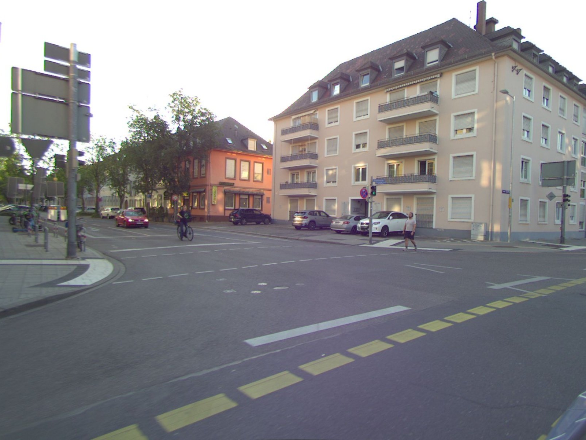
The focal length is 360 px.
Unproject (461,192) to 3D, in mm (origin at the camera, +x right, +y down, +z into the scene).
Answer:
(11151, -1728, 23808)

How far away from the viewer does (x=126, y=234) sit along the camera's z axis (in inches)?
892

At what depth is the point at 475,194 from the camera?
23.2 metres

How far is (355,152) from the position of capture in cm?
3090

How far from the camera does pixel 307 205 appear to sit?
117 feet

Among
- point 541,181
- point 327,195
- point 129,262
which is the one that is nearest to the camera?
point 129,262

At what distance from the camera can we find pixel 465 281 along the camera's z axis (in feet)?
27.7

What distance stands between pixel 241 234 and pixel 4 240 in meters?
13.5

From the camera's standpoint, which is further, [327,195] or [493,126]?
[327,195]

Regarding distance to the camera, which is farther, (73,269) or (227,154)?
(227,154)

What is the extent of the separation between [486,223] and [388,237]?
6.01 metres

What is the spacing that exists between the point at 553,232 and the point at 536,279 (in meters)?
22.1

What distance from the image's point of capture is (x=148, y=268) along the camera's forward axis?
10158 millimetres

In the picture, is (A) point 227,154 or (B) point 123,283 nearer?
(B) point 123,283

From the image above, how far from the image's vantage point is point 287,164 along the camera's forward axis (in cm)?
3606

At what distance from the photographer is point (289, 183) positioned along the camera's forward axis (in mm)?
37524

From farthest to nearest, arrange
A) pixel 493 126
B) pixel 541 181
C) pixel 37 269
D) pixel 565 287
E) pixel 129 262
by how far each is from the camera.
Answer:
pixel 541 181, pixel 493 126, pixel 129 262, pixel 37 269, pixel 565 287

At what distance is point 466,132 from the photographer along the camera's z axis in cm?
2368

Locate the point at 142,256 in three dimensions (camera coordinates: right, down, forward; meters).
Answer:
(-5.19, 1.21, 12.63)

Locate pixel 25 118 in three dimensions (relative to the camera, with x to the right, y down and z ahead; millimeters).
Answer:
(-7767, -2818, 10654)

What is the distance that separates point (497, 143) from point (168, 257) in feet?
66.3

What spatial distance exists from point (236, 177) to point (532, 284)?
1514 inches

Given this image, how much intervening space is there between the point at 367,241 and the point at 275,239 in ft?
18.0
